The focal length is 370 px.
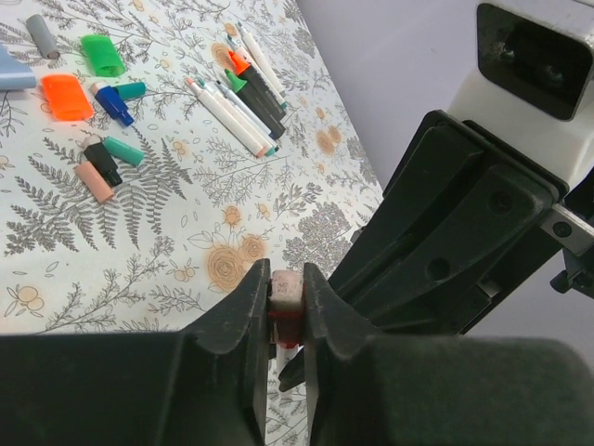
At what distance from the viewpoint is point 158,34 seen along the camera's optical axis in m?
0.373

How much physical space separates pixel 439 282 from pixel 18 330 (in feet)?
0.765

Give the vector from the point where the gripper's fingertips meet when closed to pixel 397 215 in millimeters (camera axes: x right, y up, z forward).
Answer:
(46, 23, 1)

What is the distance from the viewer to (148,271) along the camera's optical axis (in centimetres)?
28.1

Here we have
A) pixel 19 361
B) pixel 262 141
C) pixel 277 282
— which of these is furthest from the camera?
pixel 262 141

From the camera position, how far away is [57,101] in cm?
26.5

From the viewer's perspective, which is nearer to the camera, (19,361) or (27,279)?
(19,361)

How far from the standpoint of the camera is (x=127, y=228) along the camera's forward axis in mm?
281

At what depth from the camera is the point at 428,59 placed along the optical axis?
57.7 cm

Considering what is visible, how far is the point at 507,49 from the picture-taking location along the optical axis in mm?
127

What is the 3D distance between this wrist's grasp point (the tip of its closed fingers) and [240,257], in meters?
0.207

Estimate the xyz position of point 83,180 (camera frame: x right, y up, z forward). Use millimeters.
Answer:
(-153, 34, 268)

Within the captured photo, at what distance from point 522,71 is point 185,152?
0.284 meters

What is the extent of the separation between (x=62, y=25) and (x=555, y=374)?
38.6 centimetres

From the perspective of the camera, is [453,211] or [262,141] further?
[262,141]

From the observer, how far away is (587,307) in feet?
1.751

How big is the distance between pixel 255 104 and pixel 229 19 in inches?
5.54

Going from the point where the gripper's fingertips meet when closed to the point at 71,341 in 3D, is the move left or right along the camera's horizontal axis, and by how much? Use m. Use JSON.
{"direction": "left", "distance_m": 0.019}

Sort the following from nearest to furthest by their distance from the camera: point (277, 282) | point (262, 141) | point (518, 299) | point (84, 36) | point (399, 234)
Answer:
point (277, 282) < point (399, 234) < point (84, 36) < point (262, 141) < point (518, 299)

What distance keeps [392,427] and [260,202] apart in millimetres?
370

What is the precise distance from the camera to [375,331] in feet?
0.256

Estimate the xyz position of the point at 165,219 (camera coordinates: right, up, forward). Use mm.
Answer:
(-105, 6, 307)

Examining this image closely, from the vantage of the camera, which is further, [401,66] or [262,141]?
[401,66]

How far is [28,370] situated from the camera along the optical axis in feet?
0.104

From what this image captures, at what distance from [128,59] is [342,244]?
319mm

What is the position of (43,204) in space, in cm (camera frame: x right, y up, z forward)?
(-16.7, 1.5, 24.4)

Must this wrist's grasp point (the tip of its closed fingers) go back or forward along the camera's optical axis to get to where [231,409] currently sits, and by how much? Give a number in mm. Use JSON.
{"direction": "back", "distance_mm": 90}
